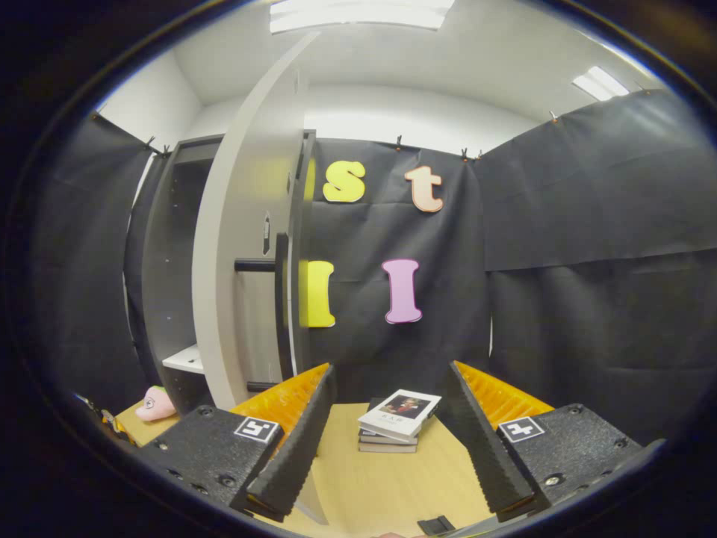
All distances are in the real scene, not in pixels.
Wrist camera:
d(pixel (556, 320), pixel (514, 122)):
147 centimetres.
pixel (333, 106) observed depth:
106 centimetres.
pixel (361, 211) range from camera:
98 centimetres.
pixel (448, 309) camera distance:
92 centimetres.
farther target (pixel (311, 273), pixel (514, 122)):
Pixel (514, 122).
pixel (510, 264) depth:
78 centimetres.
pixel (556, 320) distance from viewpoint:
57 centimetres.
